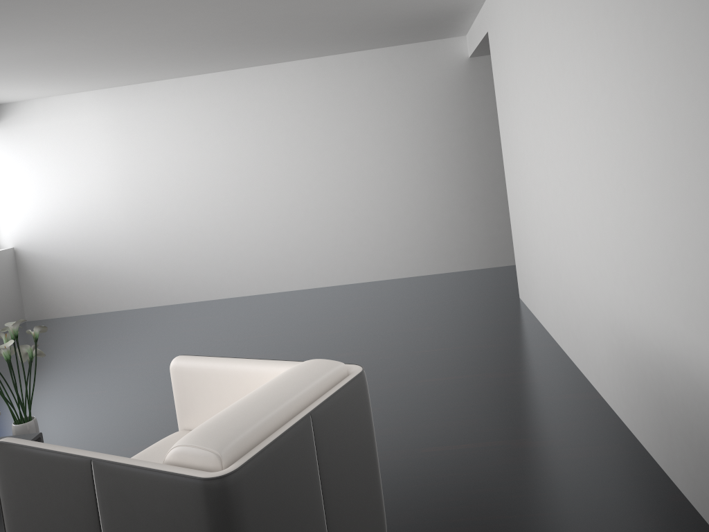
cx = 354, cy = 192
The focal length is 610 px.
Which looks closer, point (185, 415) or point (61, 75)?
point (185, 415)

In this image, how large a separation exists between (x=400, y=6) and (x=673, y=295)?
11.1 feet

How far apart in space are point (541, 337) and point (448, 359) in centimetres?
68

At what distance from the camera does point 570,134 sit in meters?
3.03

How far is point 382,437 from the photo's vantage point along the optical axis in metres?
2.95

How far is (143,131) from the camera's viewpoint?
268 inches

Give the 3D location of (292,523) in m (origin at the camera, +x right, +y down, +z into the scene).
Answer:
(-0.16, 0.86, 1.59)

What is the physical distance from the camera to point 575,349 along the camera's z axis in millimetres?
3491

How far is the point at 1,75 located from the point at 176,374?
426cm

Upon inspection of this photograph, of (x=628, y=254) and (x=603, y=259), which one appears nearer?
(x=628, y=254)

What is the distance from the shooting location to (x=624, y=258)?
250 cm

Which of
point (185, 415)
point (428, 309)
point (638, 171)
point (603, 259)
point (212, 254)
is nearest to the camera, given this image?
point (638, 171)

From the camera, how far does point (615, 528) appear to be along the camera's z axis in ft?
6.75

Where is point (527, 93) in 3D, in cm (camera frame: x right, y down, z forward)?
(110, -64, 390)

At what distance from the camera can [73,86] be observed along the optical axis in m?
6.42

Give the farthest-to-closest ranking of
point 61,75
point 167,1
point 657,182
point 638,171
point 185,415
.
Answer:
point 61,75
point 167,1
point 185,415
point 638,171
point 657,182

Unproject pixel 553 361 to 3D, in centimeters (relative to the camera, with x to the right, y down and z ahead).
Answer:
(119, 101, 364)

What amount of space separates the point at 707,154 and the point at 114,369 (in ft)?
14.3

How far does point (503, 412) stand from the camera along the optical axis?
3042mm

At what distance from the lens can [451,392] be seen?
133 inches

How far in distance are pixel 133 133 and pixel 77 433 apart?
13.1ft

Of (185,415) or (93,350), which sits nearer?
(185,415)

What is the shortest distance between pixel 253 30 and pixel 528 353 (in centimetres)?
322
